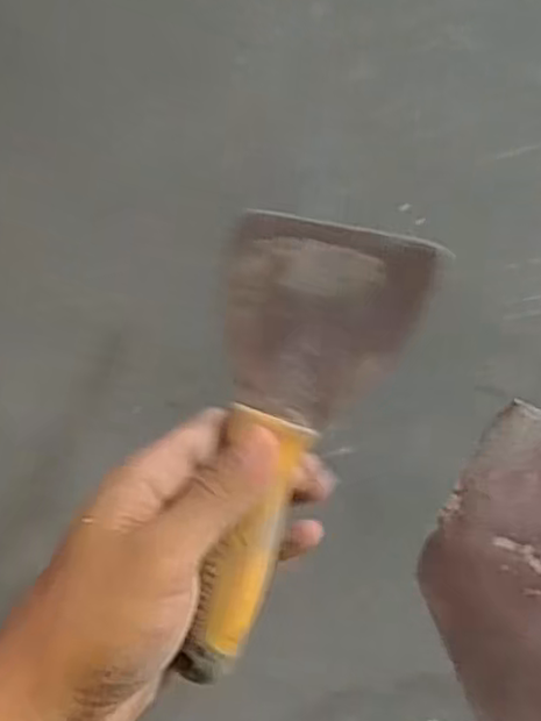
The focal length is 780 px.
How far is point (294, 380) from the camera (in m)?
0.286
